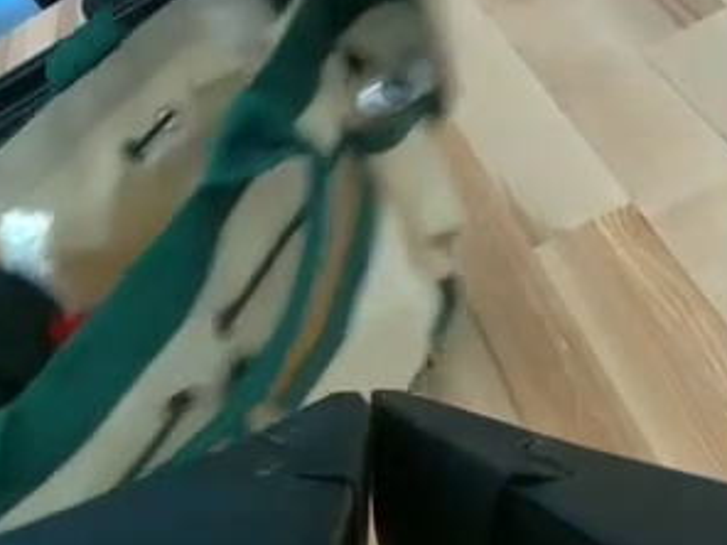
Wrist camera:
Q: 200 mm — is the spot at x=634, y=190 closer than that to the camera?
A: no
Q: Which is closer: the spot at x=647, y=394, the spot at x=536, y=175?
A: the spot at x=647, y=394
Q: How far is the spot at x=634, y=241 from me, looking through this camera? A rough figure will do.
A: 328 mm
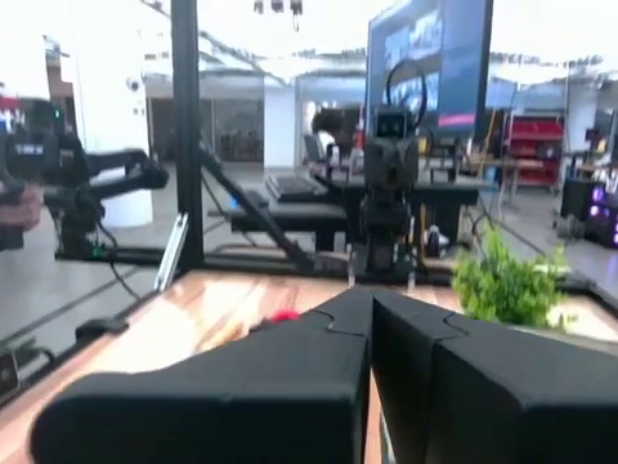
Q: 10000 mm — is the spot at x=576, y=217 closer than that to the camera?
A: yes
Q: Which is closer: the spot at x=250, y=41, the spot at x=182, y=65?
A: the spot at x=182, y=65
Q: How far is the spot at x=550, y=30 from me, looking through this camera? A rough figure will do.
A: 4562 mm
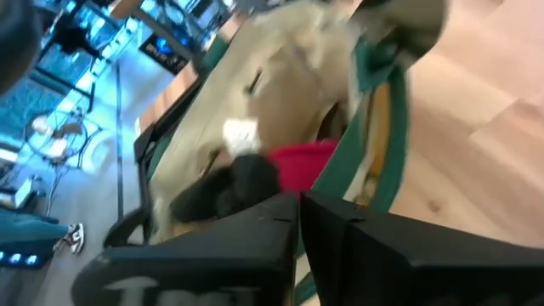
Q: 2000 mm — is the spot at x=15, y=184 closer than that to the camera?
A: no
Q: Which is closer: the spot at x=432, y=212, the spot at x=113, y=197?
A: the spot at x=432, y=212
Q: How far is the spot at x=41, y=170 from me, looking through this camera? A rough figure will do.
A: 3662 mm
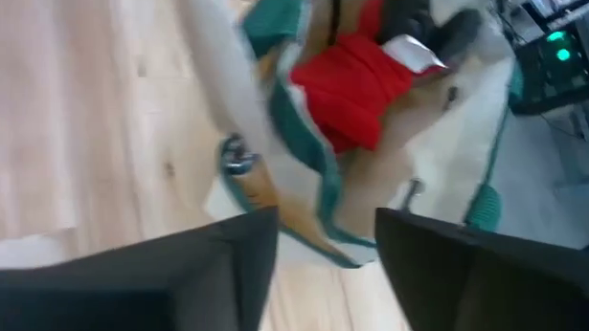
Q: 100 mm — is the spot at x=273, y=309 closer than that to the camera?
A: no
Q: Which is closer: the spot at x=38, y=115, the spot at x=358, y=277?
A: the spot at x=38, y=115
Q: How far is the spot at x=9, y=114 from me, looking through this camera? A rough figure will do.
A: 184 mm
